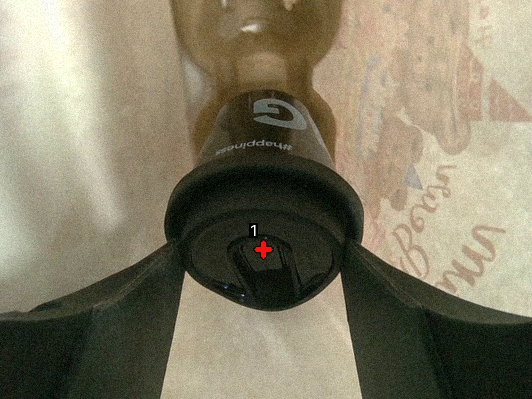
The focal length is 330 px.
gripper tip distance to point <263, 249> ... 1.9 cm
